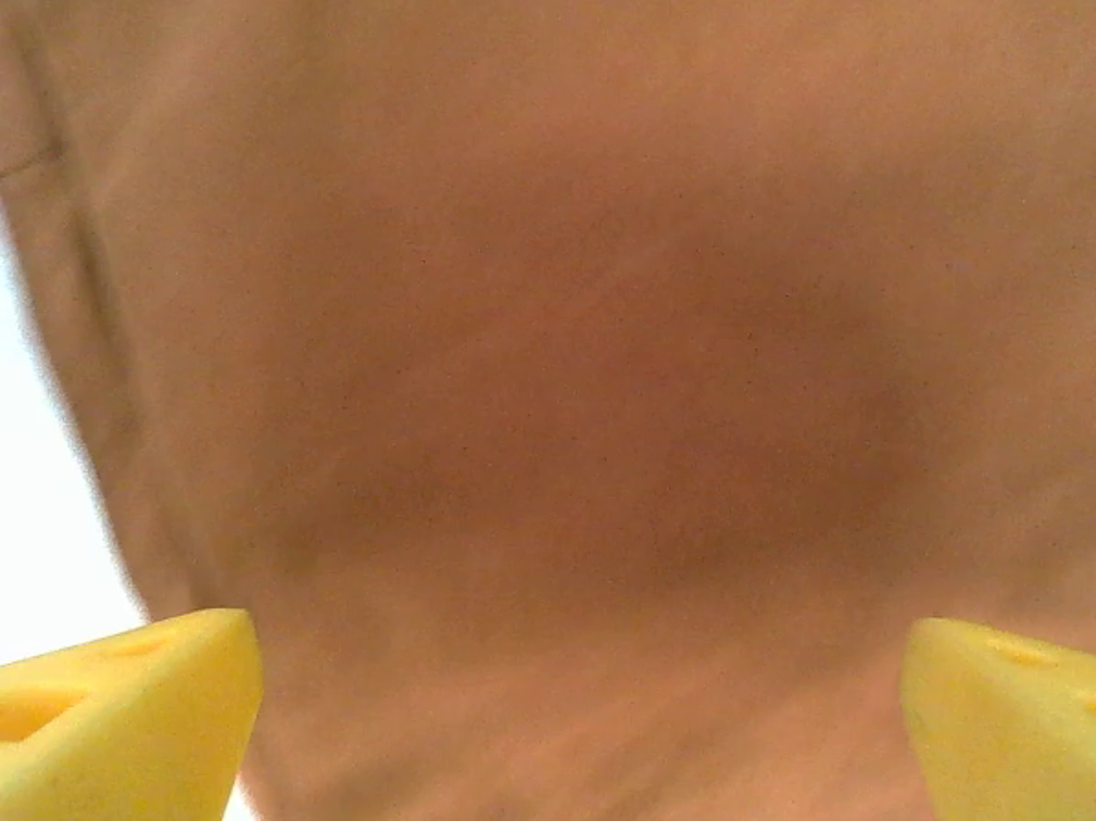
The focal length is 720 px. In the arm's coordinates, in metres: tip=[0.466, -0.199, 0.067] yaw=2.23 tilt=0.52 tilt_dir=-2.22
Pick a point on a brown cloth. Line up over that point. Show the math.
Brown cloth: at (600, 330)
Going straight down, the gripper lands at: (614, 573)
Gap right in the picture ≈ -0.002 m
Gap up in the picture ≈ 0.047 m
Picture right, in the arm's axes = (cos(yaw), sin(yaw)) = (cos(2.23), sin(2.23)) = (-0.612, 0.790)
Picture up, in the arm's axes = (-sin(yaw), cos(yaw)) = (-0.790, -0.612)
Move = gap right × picture right + gap up × picture up = -0.002 × (-0.612, 0.790) + 0.047 × (-0.790, -0.612) = (-0.036, -0.030) m
Goal = tip + move = (0.466, -0.199) + (-0.036, -0.030) = (0.430, -0.229) m
Length of the move = √((-0.036)² + (-0.030)²) = 0.047 m
Lined up to begin with (within 0.02 m)? 0.047 ≥ 0.02, so no
